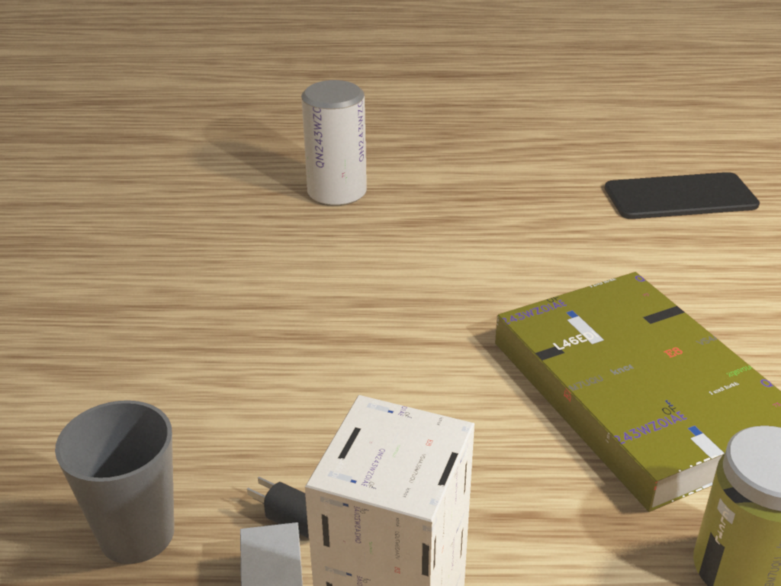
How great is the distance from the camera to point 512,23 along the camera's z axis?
150.6cm

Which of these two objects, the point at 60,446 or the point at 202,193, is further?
the point at 202,193

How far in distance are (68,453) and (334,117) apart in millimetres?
479

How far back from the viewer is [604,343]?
2.669ft

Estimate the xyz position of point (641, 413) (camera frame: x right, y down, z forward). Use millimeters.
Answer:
(193, 93, 744)

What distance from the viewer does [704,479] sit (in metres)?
0.72

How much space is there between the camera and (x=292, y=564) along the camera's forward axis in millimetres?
634

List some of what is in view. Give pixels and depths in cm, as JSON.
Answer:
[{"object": "can", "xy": [335, 142], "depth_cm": 101.1}, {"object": "phone", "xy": [680, 195], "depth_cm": 105.9}]

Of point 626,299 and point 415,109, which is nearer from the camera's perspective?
point 626,299

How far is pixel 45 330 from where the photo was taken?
88.6cm

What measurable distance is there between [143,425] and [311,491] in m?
0.24

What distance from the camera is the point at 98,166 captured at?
113.7 centimetres

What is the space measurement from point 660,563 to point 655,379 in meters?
0.16

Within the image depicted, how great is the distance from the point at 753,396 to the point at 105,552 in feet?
1.64

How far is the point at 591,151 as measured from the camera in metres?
1.16

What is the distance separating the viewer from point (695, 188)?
3.515 feet

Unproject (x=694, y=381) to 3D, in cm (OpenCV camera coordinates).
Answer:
(24.3, 7.1, 77.4)

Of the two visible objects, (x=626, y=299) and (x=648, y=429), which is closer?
(x=648, y=429)
